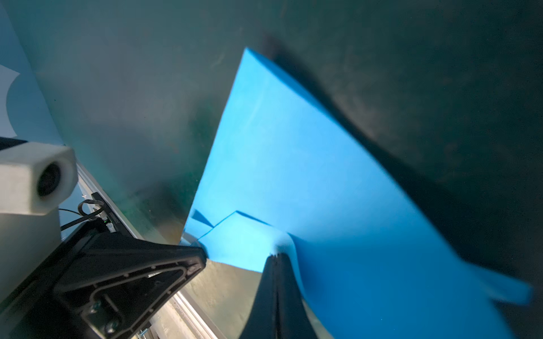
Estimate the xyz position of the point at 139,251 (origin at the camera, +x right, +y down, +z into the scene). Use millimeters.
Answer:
(-85, 56, 121)

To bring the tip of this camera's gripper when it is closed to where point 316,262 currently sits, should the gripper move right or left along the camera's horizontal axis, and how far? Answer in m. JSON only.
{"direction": "right", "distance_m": 0.019}

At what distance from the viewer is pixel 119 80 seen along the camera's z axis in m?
0.130

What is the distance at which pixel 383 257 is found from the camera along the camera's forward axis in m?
0.061

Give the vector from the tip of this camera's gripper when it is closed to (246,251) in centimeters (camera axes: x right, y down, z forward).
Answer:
(-1.4, 0.0, 1.4)

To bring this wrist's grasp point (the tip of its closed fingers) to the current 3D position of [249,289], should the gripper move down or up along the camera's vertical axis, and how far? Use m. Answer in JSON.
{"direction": "down", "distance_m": 0.032}

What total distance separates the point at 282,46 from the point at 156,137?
0.110m

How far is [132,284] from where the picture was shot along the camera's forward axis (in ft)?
0.442

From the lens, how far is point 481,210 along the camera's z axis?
0.045 metres

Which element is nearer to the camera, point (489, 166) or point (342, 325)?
point (489, 166)

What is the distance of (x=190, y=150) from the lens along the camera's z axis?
109 mm

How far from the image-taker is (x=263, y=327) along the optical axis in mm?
57

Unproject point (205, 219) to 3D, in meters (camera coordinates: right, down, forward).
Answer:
(-0.044, 0.037, 0.123)

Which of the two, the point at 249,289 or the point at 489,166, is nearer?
the point at 489,166

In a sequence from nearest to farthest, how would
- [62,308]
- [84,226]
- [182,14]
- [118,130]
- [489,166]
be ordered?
[489,166], [182,14], [62,308], [84,226], [118,130]

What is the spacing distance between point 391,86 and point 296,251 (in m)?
0.069

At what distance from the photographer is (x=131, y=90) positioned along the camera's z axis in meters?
0.125

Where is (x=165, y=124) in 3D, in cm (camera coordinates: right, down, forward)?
(-6.6, -1.9, 11.5)

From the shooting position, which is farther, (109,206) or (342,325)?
(109,206)

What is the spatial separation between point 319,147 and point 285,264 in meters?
0.053

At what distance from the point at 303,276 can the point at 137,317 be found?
121 mm

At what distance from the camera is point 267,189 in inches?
3.17

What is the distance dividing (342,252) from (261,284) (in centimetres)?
3.3

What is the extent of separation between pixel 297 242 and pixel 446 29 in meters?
0.077

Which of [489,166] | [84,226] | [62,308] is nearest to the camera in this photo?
[489,166]

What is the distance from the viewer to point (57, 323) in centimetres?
10.5

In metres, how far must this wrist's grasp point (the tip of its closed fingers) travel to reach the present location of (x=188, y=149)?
0.075
